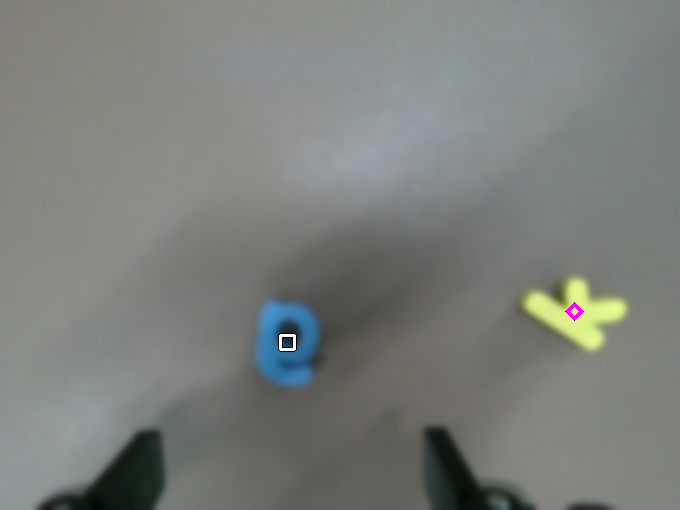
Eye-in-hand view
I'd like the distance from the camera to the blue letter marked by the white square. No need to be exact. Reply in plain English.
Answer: 182mm.
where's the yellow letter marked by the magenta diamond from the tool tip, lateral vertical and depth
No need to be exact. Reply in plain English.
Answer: It's 106mm right, 44mm up and 7mm forward.
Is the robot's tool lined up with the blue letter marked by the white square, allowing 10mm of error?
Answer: nope
